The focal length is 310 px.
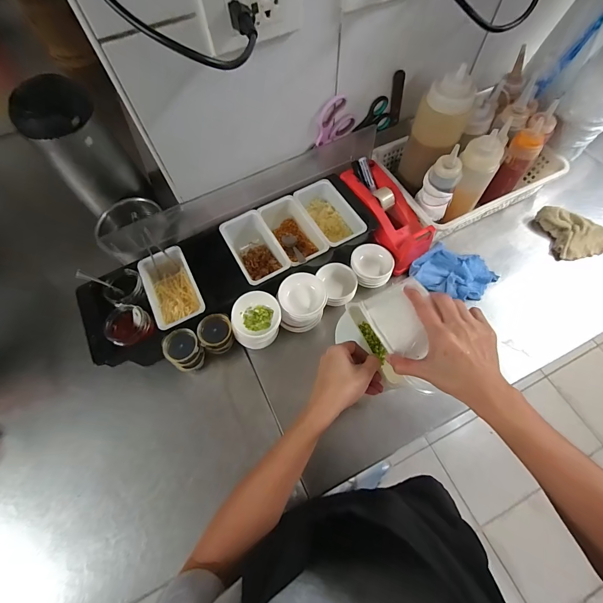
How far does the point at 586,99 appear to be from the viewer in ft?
1.672

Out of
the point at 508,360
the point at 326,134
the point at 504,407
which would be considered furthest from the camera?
the point at 508,360

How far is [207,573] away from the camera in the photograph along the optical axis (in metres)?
0.292

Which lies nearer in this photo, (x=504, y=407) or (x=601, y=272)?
(x=504, y=407)

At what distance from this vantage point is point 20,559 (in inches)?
16.55

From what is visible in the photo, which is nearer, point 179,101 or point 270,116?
point 179,101

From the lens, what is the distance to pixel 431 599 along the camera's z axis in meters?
0.229

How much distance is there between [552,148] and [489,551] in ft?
4.162

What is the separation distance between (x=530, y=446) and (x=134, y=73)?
582 millimetres

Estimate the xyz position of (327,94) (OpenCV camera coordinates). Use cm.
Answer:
(4.3, -33.5, 49.9)

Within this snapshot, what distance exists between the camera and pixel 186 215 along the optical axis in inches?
20.47

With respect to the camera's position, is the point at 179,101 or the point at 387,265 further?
the point at 387,265

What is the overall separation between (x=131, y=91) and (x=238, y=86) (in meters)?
0.141

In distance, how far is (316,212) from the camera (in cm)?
59.7

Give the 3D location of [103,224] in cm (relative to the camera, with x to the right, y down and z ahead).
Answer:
(-37.1, -14.4, 57.9)

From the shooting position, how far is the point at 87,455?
1.578ft

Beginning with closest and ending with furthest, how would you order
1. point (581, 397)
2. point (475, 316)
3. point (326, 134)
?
1. point (475, 316)
2. point (326, 134)
3. point (581, 397)

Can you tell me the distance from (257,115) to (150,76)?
0.159m

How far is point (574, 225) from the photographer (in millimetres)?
584

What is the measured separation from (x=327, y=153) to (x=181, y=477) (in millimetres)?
581

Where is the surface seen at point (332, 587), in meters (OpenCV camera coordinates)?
(0.025, 0.233, 0.252)

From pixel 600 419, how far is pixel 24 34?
2637mm

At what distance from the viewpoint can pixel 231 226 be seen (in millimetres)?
554
